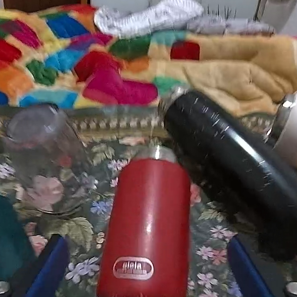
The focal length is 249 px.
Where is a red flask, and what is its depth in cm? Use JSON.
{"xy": [146, 232], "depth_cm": 14.9}
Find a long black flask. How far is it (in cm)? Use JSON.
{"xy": [244, 179], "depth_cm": 19.1}
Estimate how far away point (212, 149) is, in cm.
21.4
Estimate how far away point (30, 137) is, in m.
0.167
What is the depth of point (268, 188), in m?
0.179
